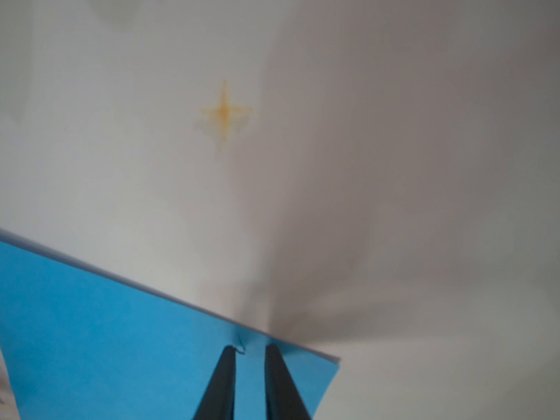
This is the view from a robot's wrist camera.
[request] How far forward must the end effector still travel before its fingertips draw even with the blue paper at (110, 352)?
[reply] 2.4cm.
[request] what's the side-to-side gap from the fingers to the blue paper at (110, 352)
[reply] Left by 8.0cm.
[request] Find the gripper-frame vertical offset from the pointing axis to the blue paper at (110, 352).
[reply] Down by 3.4cm.
